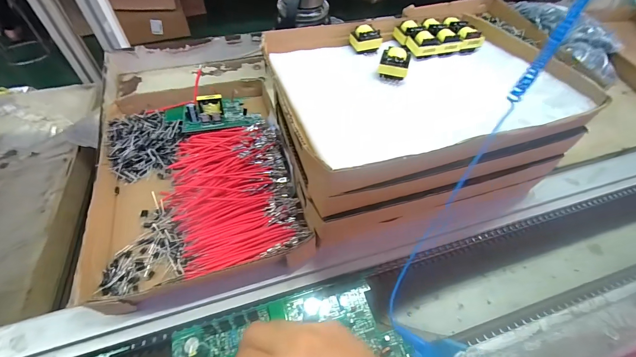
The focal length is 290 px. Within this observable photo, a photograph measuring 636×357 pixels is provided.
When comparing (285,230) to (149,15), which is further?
(149,15)

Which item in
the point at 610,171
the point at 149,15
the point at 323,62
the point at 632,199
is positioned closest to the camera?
the point at 323,62

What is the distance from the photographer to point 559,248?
45.2 cm

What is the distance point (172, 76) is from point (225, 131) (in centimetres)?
23.2

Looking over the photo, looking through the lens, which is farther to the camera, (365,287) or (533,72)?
(365,287)

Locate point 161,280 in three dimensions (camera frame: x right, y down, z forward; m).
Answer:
(-0.165, 0.108, 0.302)

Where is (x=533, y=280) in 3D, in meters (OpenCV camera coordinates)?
(0.323, 0.154, 0.429)

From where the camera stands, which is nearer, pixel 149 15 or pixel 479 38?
pixel 479 38

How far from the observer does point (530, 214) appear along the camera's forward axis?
372mm

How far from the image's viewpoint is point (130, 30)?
80.01 inches

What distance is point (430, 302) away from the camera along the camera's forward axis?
1.329ft

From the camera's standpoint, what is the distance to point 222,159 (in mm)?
358

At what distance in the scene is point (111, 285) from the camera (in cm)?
29.0

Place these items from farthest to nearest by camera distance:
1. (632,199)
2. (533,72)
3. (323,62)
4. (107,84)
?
(632,199)
(107,84)
(323,62)
(533,72)

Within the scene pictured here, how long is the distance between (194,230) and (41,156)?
0.498m

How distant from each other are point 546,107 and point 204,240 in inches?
15.60

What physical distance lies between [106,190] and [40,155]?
0.379 m

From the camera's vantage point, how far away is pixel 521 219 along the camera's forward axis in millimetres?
369

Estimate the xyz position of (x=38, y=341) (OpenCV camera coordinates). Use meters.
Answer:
(-0.258, 0.151, 0.264)

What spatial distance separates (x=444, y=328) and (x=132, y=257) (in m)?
0.401

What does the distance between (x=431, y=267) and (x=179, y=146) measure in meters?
0.398

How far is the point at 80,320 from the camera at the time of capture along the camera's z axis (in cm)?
27.9

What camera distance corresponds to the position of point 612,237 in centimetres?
44.5
